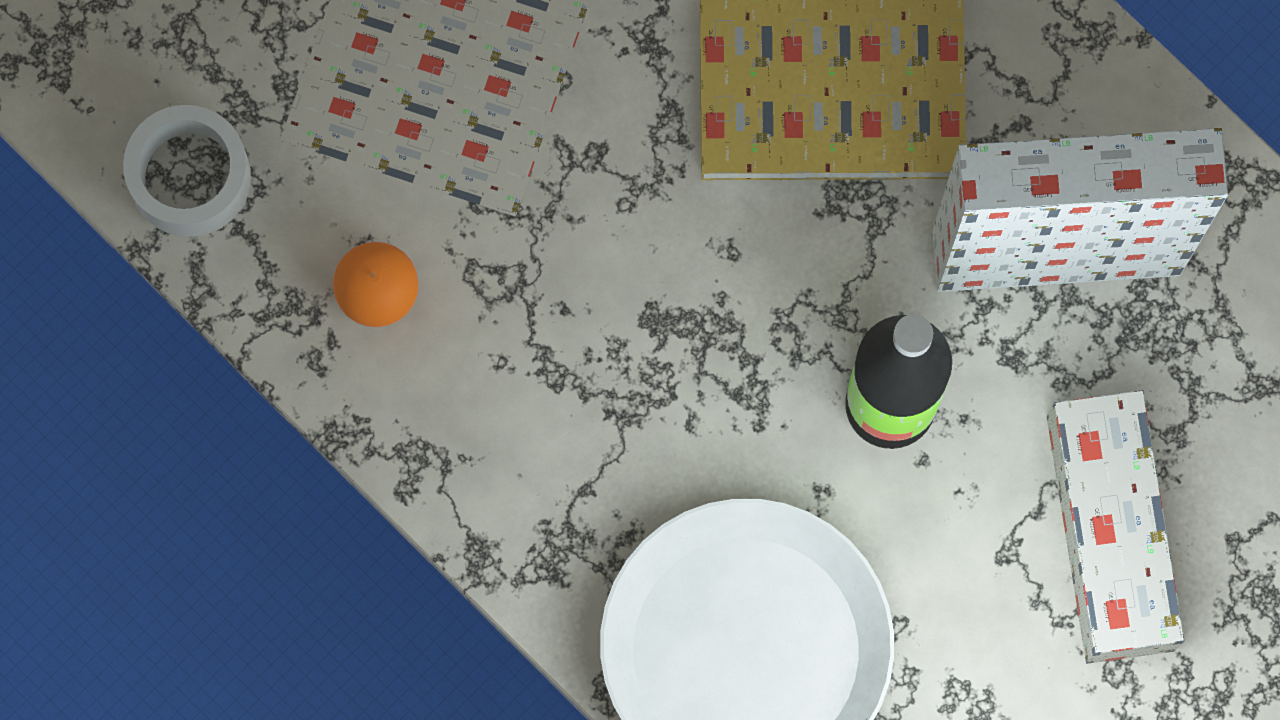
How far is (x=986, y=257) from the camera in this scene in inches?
138.64

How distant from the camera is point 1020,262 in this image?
3550 millimetres

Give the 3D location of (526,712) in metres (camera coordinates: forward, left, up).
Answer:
(4.284, 0.112, -0.347)

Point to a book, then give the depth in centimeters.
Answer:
[831,89], 365.3 centimeters

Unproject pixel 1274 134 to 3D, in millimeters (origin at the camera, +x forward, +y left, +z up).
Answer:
(4397, -641, 228)

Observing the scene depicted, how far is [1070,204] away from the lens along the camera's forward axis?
3.351 meters

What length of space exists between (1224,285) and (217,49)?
2.861 feet

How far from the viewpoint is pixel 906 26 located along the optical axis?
12.020 feet

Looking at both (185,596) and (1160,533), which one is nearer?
(1160,533)

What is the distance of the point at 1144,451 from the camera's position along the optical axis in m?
3.549

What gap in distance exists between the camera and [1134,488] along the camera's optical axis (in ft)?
11.626

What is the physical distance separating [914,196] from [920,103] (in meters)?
0.078

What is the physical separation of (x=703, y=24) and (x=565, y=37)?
0.391ft

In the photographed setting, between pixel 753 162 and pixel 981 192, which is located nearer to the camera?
pixel 981 192

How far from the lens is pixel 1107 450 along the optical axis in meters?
3.549

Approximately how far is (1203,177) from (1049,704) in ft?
1.609

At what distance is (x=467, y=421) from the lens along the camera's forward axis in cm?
362.4

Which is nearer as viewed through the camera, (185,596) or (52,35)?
(52,35)
